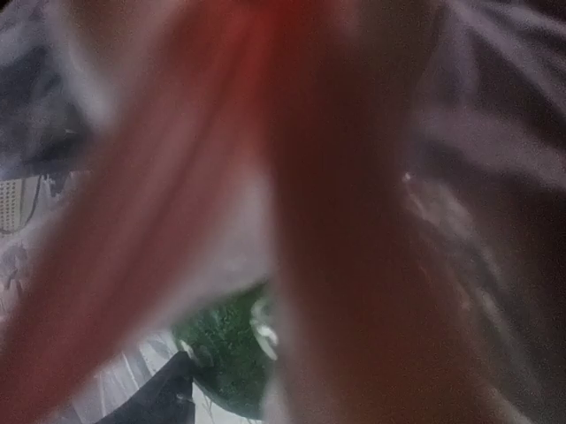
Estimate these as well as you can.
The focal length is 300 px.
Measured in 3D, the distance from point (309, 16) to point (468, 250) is 119 mm.
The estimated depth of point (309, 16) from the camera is 118 mm.
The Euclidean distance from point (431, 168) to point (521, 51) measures 58 mm.
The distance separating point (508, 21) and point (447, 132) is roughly 52 mm.
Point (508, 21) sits 74 mm from the camera.
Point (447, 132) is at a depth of 96 mm.
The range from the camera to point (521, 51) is 73 mm.
